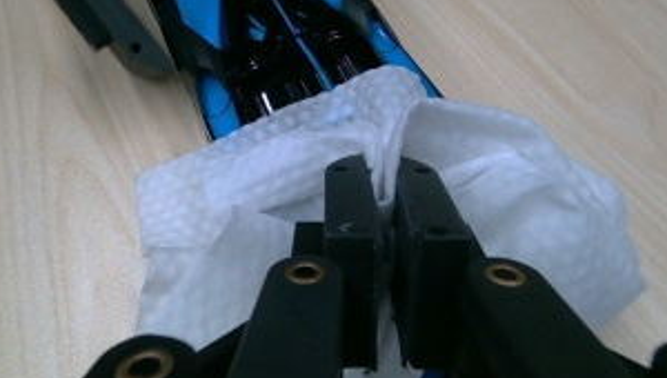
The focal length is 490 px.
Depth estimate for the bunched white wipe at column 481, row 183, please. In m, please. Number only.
0.099
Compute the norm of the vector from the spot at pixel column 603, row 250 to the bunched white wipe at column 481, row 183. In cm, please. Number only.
2.7
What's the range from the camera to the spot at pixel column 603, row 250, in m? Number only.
0.097
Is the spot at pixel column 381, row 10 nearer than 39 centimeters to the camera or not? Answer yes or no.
Yes.
